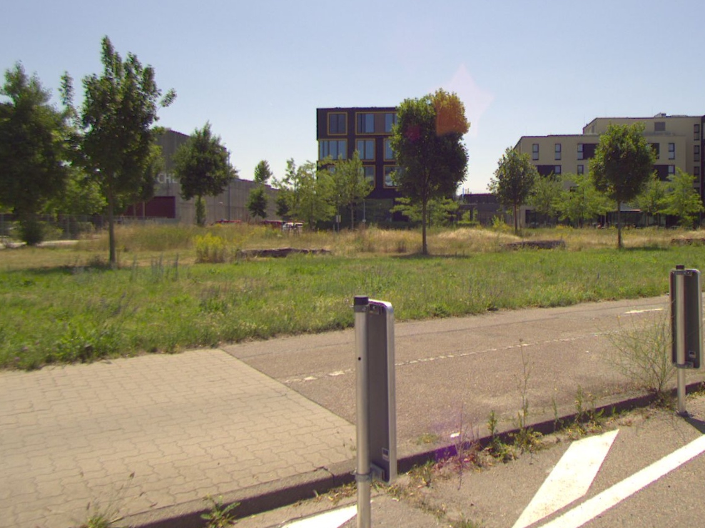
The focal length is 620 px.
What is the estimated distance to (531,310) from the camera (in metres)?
9.25

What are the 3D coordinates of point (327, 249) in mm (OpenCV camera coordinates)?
(-957, -575, 25075)

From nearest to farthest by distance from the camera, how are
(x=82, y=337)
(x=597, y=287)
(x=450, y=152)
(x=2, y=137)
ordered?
1. (x=82, y=337)
2. (x=597, y=287)
3. (x=450, y=152)
4. (x=2, y=137)

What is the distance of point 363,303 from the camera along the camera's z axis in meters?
8.81

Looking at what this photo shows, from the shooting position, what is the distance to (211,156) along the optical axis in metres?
54.0

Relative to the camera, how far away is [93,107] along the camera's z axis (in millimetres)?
18947

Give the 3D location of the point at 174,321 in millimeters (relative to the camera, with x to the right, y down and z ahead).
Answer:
(-2205, 681, 8083)

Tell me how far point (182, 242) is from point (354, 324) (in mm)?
23325

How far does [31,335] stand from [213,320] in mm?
1877

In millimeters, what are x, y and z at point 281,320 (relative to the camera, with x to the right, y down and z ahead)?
(-869, 676, 7986)

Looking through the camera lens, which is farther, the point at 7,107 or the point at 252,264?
the point at 7,107

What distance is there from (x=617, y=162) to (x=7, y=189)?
100 ft

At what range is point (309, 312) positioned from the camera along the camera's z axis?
8.23 meters

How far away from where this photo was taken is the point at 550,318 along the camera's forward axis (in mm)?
8531

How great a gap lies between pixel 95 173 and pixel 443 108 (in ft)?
45.1

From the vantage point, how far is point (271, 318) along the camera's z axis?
310 inches

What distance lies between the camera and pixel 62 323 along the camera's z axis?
7.88m

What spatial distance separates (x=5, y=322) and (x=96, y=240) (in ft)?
74.8

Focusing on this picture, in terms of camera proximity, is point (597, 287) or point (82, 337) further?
point (597, 287)

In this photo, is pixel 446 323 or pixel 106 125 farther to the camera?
pixel 106 125

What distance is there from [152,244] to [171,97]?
9.22 meters

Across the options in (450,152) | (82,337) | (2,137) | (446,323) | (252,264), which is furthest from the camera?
(2,137)

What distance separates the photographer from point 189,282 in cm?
1369
